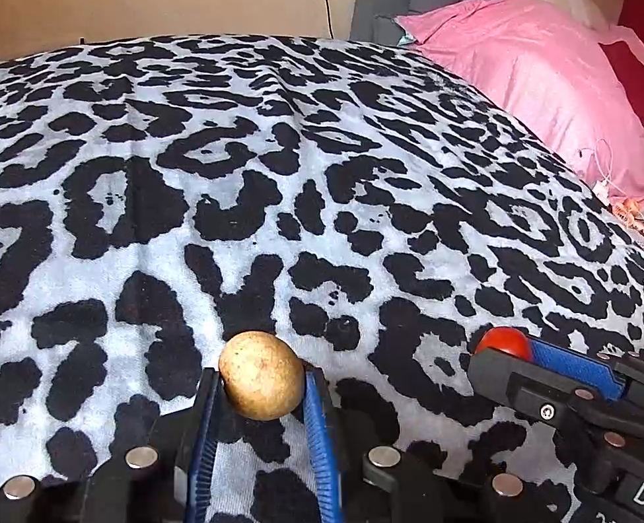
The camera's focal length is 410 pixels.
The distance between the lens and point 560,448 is 16.0cm.
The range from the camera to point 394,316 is 19.1cm.
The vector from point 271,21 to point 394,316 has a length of 159.8cm.
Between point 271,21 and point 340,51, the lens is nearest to point 340,51.
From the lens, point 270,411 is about 11.4cm away.
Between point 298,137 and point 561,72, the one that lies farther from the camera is point 561,72.
